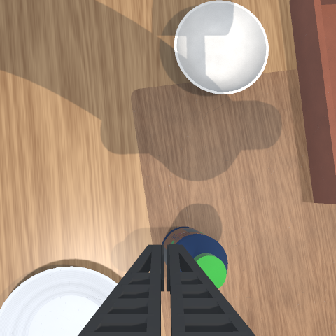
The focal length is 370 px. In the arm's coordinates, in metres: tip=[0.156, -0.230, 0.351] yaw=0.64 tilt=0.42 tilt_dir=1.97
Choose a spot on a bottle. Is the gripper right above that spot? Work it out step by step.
Bottle: pixel (201, 252)
Spot straight below the gripper: (138, 211)
Error right in the picture ≈ 0.053 m
Error up in the picture ≈ -0.032 m
Picture right, in the arm's axes = (cos(yaw), sin(yaw)) = (cos(0.64), sin(0.64)) = (0.802, 0.597)
Picture up, in the arm's axes = (-sin(yaw), cos(yaw)) = (-0.597, 0.802)
Move = error right × picture right + error up × picture up = 0.053 × (0.802, 0.597) + (-0.032) × (-0.597, 0.802) = (0.062, 0.006) m
New position = tip + move = (0.156, -0.230) + (0.062, 0.006) = (0.218, -0.224) m
Length of the move = √(0.062² + 0.006²) = 0.062 m
Lined up (within 0.02 m)? 0.062 ≥ 0.02, so no
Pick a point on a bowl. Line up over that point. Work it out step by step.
Bowl: pixel (221, 47)
Spot straight below the gripper: (138, 211)
Error right in the picture ≈ 0.105 m
Error up in the picture ≈ 0.201 m
Picture right, in the arm's axes = (cos(yaw), sin(yaw)) = (cos(0.64), sin(0.64)) = (0.802, 0.597)
Picture up, in the arm's axes = (-sin(yaw), cos(yaw)) = (-0.597, 0.802)
Move = error right × picture right + error up × picture up = 0.105 × (0.802, 0.597) + 0.201 × (-0.597, 0.802) = (-0.036, 0.224) m
New position = tip + move = (0.156, -0.230) + (-0.036, 0.224) = (0.120, -0.006) m
Length of the move = √((-0.036)² + 0.224²) = 0.227 m
Lined up already (within 0.02 m)? 0.227 ≥ 0.02, so no
